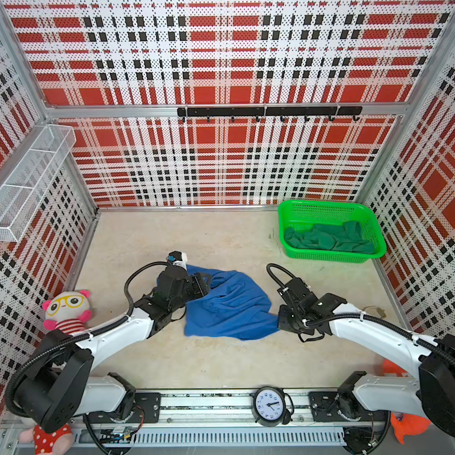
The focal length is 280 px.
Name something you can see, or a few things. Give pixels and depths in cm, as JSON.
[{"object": "green plastic basket", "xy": [292, 214], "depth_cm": 114.5}, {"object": "green tank top", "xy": [347, 237], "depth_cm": 110.9}]
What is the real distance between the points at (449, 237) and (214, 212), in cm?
81.0
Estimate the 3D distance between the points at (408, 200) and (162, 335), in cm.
94.1
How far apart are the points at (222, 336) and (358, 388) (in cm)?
37.9
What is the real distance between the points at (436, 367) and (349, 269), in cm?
64.2
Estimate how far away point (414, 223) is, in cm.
92.4
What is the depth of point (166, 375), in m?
0.808
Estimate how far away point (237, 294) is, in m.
0.936
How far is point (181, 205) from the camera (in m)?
1.284
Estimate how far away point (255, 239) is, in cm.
113.6
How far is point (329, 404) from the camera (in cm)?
74.5
